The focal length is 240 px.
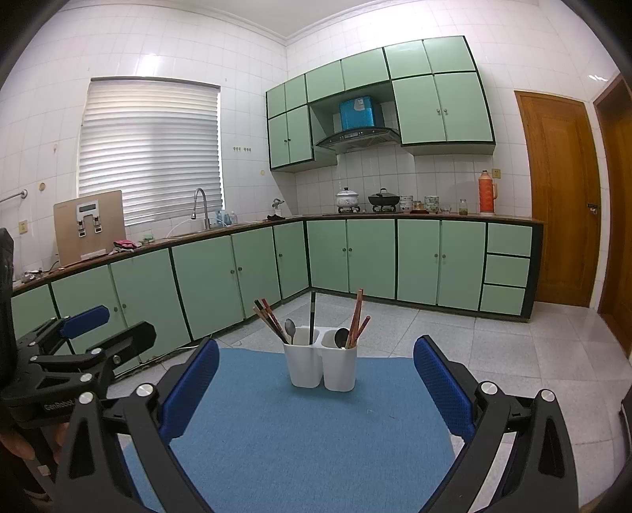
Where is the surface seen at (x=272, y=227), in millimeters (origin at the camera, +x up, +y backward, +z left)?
(363, -2080, 381)

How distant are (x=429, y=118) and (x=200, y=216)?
215.8cm

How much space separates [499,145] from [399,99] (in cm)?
101.6

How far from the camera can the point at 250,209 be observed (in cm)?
250.5

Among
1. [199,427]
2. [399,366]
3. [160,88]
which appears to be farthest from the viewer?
[160,88]

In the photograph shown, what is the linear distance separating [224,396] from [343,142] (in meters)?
2.224

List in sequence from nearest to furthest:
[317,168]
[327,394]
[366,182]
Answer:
[327,394] → [366,182] → [317,168]

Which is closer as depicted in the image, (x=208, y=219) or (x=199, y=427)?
(x=199, y=427)

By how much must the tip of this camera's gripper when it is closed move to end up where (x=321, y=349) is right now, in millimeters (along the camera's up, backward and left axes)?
(-117, -314, -9)

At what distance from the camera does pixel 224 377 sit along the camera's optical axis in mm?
533

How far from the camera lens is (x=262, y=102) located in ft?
7.889

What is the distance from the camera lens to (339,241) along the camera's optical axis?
222.8 cm

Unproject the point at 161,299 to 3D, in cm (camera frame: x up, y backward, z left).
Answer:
(-19.6, -133.8, 100.3)

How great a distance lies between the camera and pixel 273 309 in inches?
86.22

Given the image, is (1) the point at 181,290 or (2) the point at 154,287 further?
(1) the point at 181,290

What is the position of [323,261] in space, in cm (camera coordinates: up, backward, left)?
(7.9, -240.0, -7.3)

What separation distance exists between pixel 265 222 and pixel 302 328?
167.7 centimetres

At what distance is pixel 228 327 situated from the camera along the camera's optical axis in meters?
1.861

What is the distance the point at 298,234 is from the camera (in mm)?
2361

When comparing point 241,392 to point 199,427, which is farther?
point 241,392

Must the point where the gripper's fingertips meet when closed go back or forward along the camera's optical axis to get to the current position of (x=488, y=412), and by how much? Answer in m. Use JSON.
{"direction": "back", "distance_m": 0.072}

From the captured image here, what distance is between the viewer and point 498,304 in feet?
4.789

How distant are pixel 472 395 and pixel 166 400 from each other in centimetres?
11.6

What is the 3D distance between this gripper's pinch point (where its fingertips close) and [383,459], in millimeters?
332

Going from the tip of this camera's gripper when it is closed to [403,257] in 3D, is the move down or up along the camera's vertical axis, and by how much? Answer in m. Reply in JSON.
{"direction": "up", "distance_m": 0.127}

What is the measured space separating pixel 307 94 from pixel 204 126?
44.02 inches

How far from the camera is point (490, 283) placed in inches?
58.10
